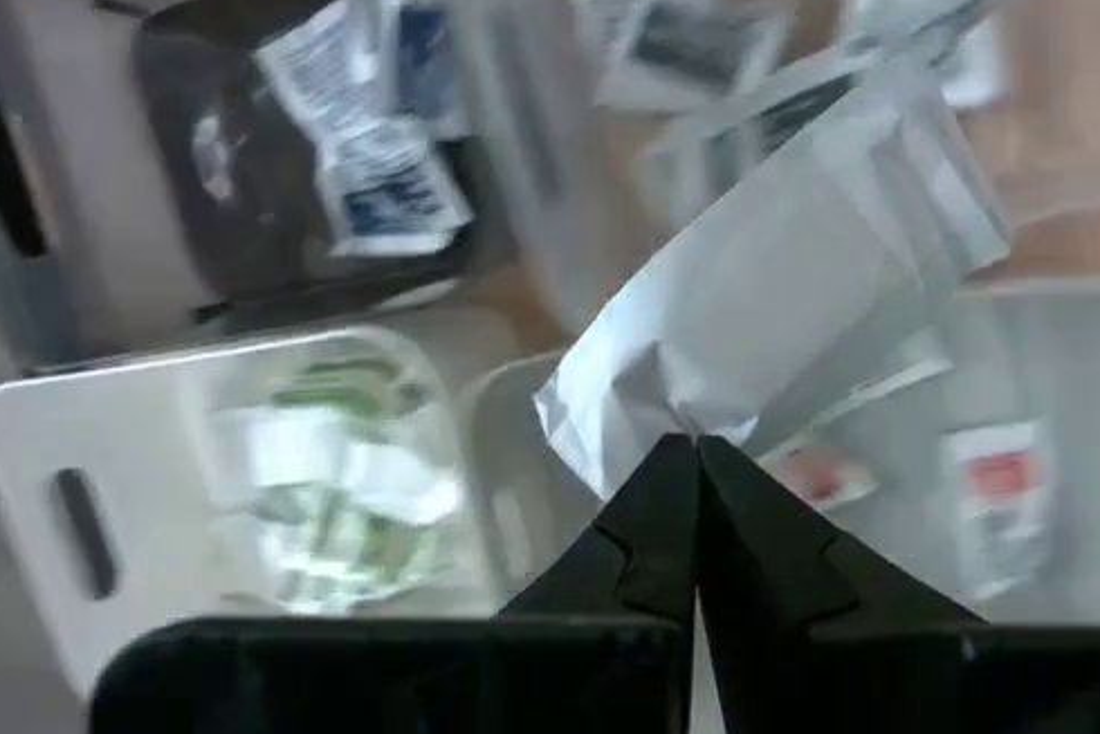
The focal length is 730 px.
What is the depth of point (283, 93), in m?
0.296
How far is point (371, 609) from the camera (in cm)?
32.6
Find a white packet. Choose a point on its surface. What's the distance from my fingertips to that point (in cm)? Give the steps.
Where the fingertips would meet: at (706, 482), depth ≈ 11.0 cm
White packet: at (791, 270), depth ≈ 12.6 cm
Ahead = object depth - fingertip depth = 12.6 - 11.0 = 1.6 cm
Right of the fingertips ≈ 1.6 cm
Down from the fingertips ≈ -3.4 cm
Total distance = √(ahead² + right² + down²) = √(1.6² + 1.6² + (-3.4)²) = 4.1 cm
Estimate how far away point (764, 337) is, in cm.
12.5
